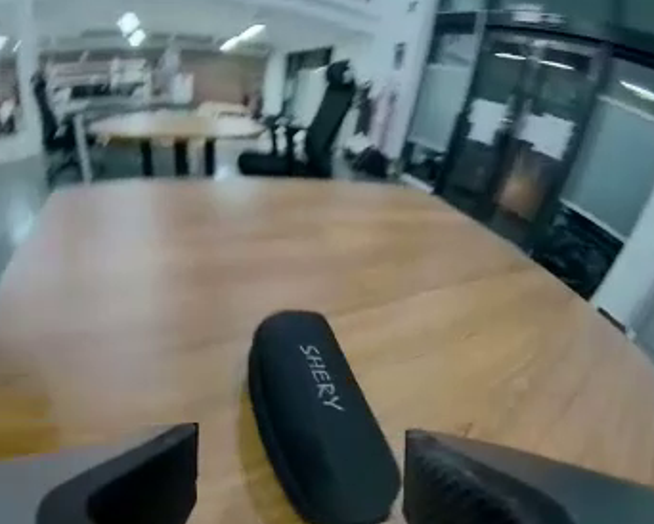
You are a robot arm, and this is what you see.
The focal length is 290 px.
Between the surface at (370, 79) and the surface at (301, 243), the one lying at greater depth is the surface at (370, 79).
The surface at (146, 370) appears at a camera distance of 18.0 cm.
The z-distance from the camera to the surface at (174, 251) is 33.5 cm.
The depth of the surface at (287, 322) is 20.4 cm.
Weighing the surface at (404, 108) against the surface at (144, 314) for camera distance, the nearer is the surface at (144, 314).
